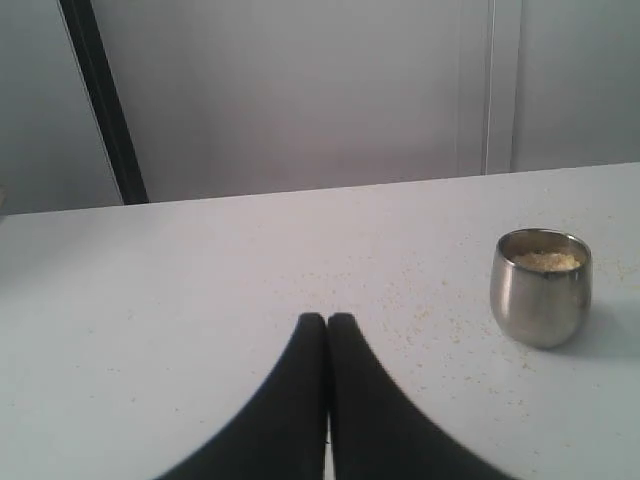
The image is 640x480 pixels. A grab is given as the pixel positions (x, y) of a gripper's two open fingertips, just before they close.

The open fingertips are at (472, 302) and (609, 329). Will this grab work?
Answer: No

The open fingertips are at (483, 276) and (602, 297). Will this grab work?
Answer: Yes

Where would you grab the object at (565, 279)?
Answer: [[479, 276], [606, 293]]

